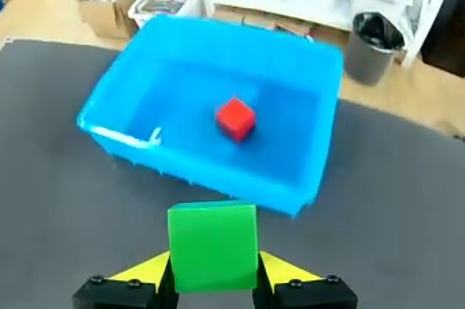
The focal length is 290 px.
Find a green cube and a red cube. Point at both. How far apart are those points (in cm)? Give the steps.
Green cube: at (212, 234), depth ≈ 10.1 cm
Red cube: at (236, 119), depth ≈ 27.9 cm
Gap across the image ≈ 6.3 cm
Depth gap = 27.9 − 10.1 = 17.8 cm
Straight-line distance = √(gap across the image² + depth gap²) = √(6.3² + 17.8²) = 18.9 cm
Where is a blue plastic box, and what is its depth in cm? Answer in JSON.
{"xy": [154, 102], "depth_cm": 33.5}
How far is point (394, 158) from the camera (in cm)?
28.2
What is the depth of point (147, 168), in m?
0.297
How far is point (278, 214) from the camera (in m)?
0.266
